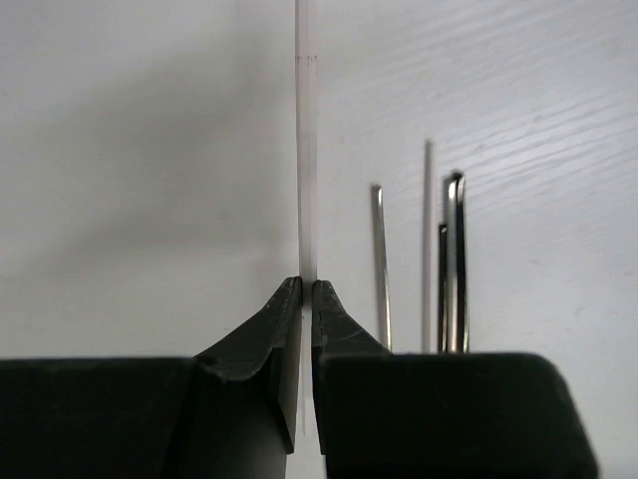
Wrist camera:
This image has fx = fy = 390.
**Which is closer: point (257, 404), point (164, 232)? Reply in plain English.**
Point (257, 404) is closest.

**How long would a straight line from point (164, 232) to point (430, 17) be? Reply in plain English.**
Roughly 131 mm.

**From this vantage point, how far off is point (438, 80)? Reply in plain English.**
About 141 mm from the camera.

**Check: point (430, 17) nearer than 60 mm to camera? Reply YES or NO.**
NO.

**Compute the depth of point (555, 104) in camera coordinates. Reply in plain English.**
Somewhere near 148 mm.

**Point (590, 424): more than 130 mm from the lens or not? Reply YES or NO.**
YES.

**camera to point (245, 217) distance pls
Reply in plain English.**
165 mm from the camera.

